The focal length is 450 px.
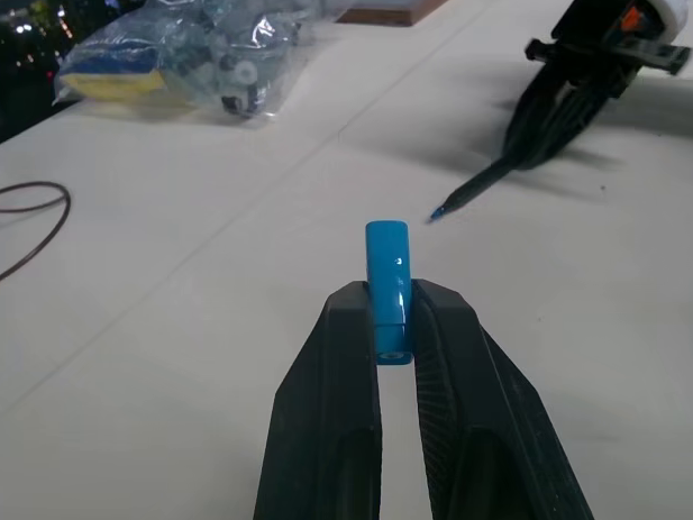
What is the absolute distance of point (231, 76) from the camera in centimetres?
41.3

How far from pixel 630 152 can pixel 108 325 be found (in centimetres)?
33.9

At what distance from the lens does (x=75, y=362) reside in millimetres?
254

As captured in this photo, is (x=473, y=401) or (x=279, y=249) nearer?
(x=473, y=401)

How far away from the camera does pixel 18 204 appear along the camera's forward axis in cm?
40.5

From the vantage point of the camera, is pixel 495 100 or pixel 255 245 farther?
pixel 495 100

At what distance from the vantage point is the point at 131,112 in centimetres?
49.8

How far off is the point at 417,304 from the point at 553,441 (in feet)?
0.121

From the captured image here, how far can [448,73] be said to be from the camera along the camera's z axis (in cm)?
41.4

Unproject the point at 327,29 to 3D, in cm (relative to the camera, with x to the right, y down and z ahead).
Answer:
(-2.4, -29.6, 56.6)

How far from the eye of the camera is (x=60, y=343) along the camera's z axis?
0.268 meters

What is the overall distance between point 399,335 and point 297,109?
374 mm

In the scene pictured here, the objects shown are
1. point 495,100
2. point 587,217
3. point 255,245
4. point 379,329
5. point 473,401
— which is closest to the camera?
point 473,401

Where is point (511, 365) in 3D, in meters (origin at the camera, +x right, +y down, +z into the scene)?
(0.026, 0.017, 0.070)

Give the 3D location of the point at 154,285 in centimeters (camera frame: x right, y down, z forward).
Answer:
(-12.3, 1.7, 28.5)

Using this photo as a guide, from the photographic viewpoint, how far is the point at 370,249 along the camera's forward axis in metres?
0.100

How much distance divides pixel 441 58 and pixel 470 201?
234 mm

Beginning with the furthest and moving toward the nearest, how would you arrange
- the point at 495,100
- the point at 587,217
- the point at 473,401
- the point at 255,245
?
the point at 495,100 → the point at 255,245 → the point at 587,217 → the point at 473,401

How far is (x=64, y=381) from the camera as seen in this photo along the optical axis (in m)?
0.246

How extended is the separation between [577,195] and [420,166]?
10.4 centimetres

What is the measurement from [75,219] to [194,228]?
12.4cm

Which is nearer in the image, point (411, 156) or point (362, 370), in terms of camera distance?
point (362, 370)

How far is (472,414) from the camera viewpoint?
0.061 m
